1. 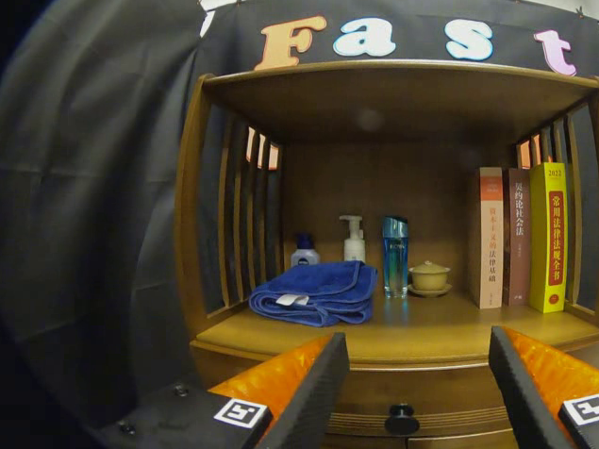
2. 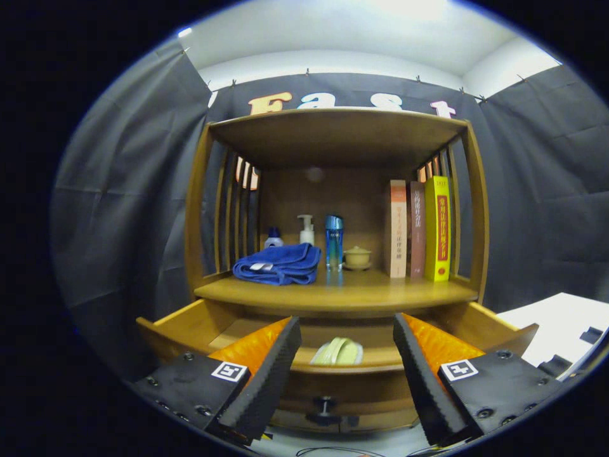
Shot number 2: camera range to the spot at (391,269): 18.4 inches
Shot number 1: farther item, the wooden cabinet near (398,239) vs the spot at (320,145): the spot at (320,145)
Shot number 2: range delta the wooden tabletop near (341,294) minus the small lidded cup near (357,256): -8.2 inches
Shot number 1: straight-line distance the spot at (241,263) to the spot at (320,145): 14.3 inches
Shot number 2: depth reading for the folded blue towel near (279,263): 17.8 inches
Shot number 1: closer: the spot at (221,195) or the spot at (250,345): the spot at (250,345)
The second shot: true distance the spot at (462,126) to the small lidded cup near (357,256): 18.7 inches
